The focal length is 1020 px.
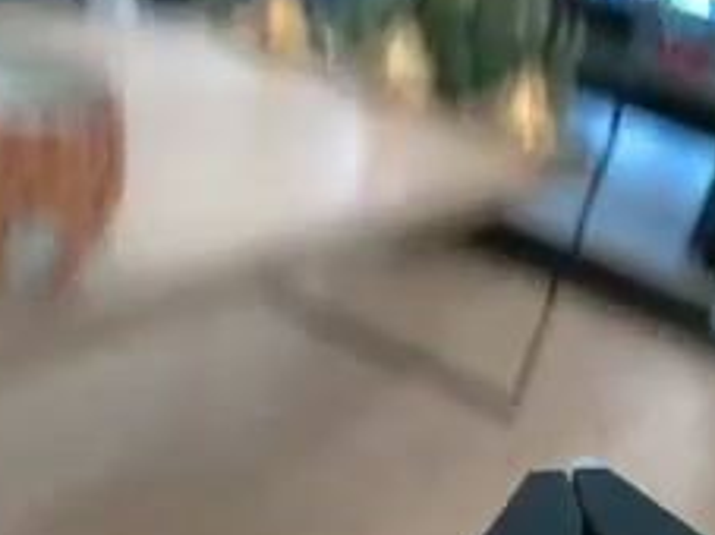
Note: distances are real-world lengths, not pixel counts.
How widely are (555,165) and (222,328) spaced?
0.206 m

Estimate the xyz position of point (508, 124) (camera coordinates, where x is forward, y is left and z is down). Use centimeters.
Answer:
(44.9, -6.7, -6.3)

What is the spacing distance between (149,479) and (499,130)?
207 millimetres

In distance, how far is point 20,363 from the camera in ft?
0.636

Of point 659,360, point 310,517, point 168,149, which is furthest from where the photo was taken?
point 659,360

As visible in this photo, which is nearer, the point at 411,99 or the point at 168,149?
the point at 168,149

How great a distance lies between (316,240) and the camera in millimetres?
281

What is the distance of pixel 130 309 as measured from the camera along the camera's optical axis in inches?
8.61

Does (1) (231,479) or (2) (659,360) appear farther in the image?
(2) (659,360)

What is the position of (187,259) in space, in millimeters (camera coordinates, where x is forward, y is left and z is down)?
(236, 38, -1)

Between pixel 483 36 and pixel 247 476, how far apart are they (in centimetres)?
22.1

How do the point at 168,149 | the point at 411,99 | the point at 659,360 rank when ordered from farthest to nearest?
1. the point at 659,360
2. the point at 411,99
3. the point at 168,149

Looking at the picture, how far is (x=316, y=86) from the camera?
46.1 centimetres

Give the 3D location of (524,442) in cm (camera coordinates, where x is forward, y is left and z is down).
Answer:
(51.3, -8.6, 9.0)

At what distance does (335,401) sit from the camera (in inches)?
19.92

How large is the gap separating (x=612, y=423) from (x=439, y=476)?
143 millimetres

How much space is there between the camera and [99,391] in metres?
0.463

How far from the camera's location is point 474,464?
0.480m

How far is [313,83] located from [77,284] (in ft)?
0.874

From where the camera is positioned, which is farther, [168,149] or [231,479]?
[231,479]

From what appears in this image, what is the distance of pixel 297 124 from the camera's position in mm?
382

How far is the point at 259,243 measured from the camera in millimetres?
259

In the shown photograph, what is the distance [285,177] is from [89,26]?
6.83 inches
